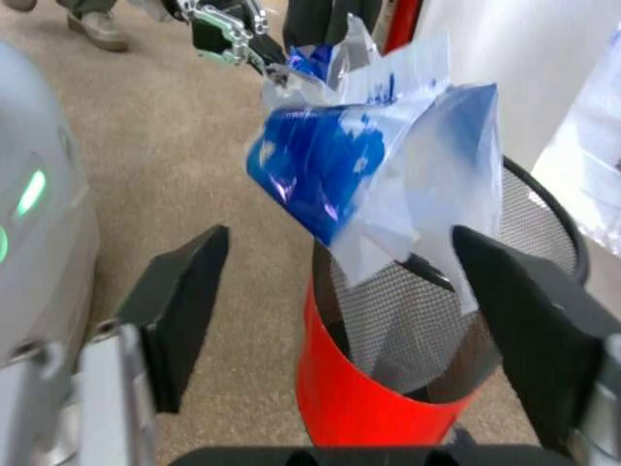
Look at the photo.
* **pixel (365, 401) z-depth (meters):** 0.285
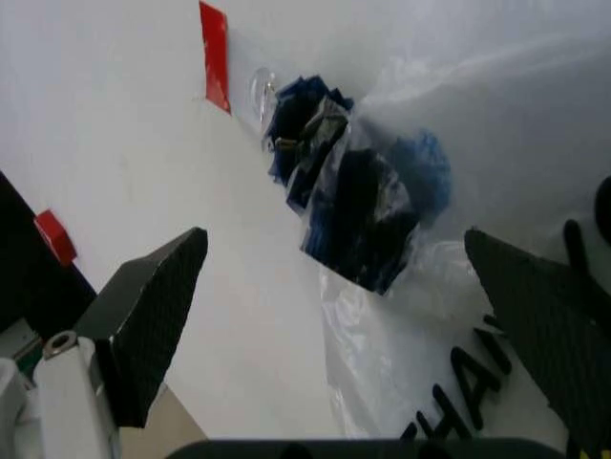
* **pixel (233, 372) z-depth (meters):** 0.448
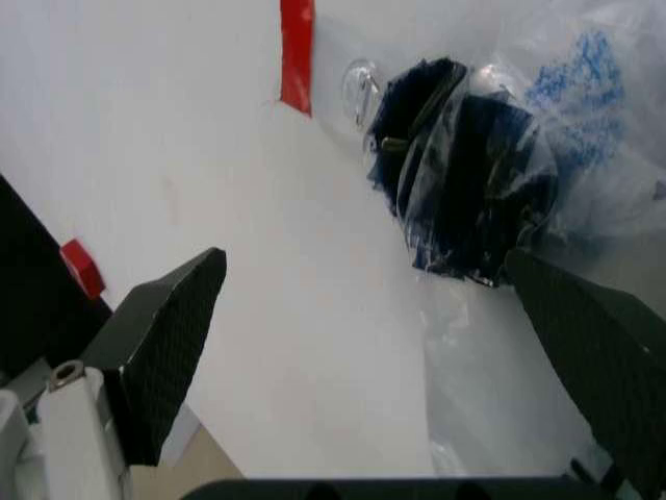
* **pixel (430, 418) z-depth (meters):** 0.245
